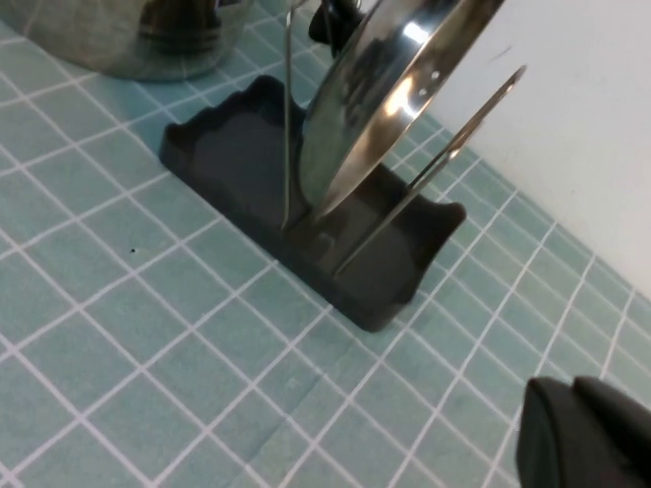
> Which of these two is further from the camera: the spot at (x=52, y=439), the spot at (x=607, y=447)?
The spot at (x=52, y=439)
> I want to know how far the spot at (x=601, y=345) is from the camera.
~51.4 centimetres
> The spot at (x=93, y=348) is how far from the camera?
~32.8 centimetres
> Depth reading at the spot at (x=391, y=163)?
~54.5 centimetres
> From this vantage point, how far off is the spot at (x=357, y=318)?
~40.6 centimetres
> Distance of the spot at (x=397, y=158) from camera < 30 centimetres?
No
